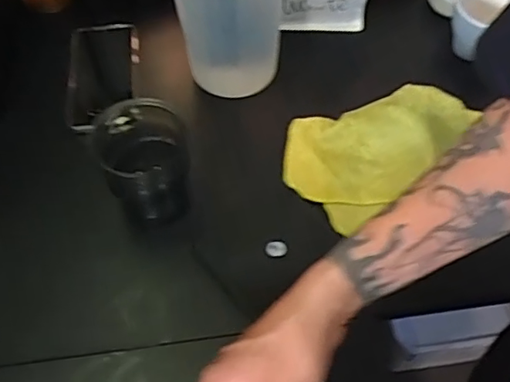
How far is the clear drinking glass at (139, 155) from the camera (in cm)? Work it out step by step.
Opposite edges: (140, 98), (140, 227)
True size ≈ 12.6 cm
Size in pixels = 227 − 98 = 129 px
Focal length ≈ 560 px
Distance from the camera = focal length × true size / size in pixels = 560 × 12.6 / 129 = 54.7 cm
